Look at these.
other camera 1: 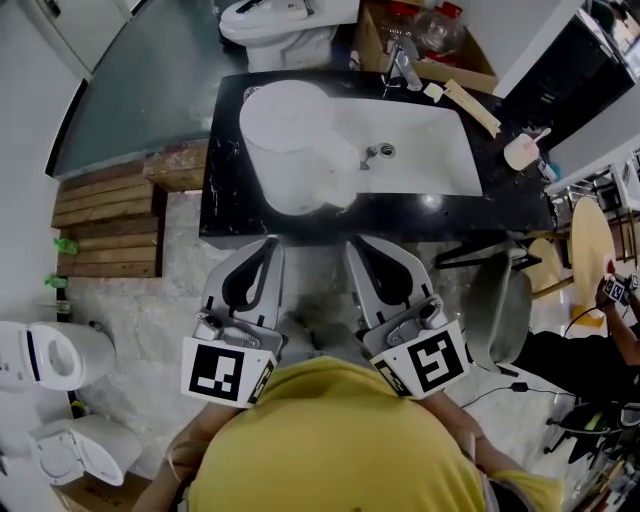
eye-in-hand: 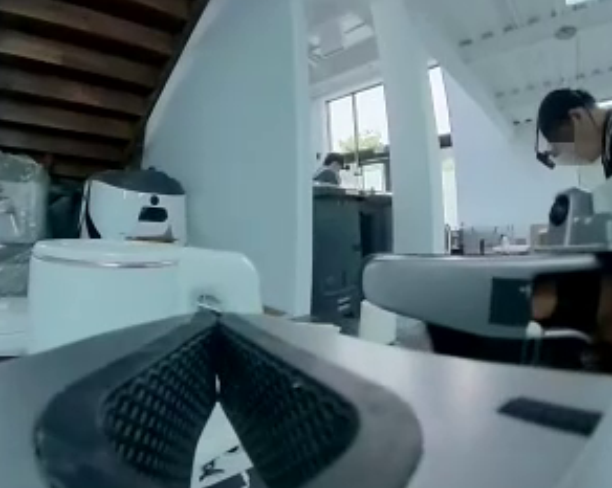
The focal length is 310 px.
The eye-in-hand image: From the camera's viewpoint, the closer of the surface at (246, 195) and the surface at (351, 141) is the surface at (246, 195).
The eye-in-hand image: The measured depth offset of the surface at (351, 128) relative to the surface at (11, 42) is 3.1 m.
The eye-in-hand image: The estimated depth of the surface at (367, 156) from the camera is 4.2 m.
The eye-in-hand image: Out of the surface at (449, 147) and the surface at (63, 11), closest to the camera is the surface at (63, 11).
